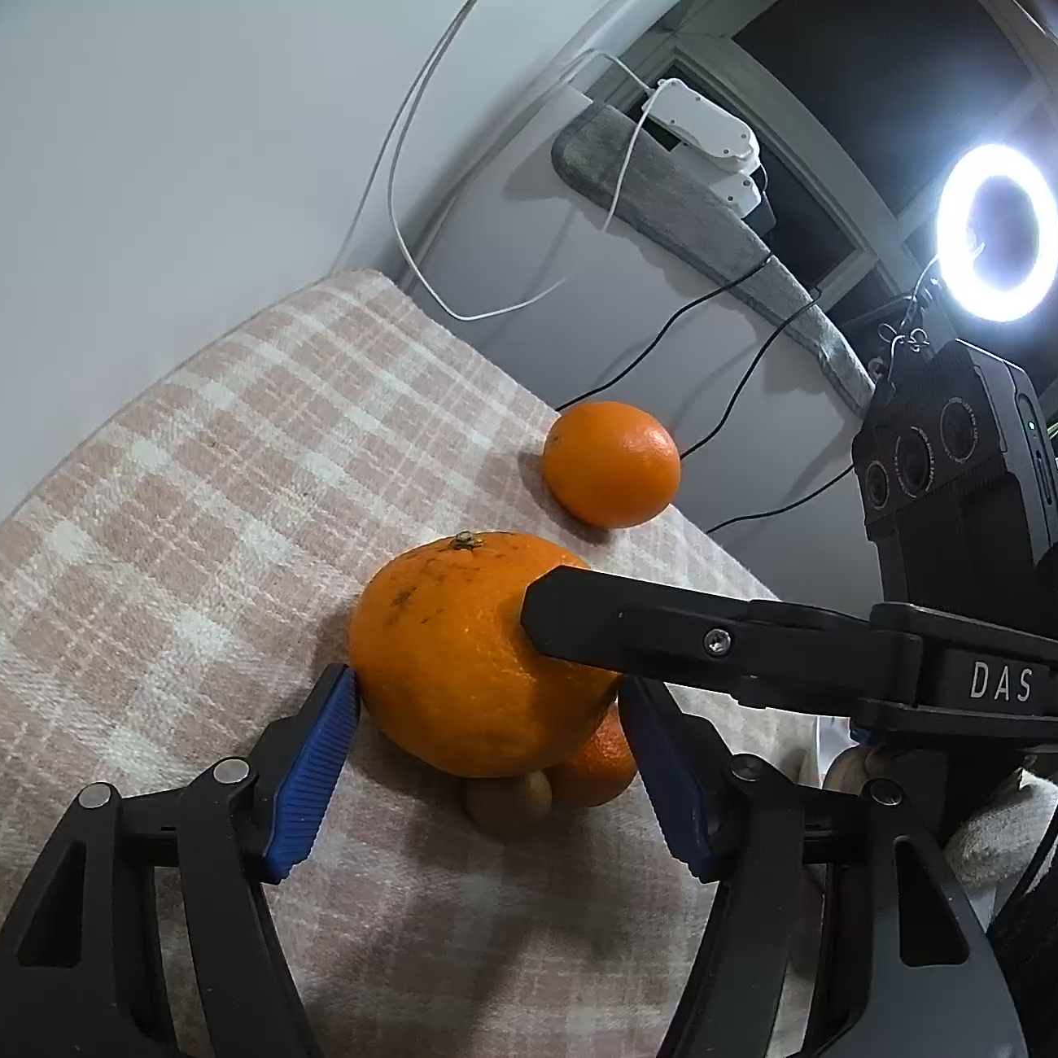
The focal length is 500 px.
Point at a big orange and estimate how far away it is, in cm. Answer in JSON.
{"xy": [456, 684], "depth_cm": 10.2}
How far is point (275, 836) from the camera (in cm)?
6.3
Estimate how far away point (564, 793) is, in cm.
13.8
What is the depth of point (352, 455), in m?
0.19
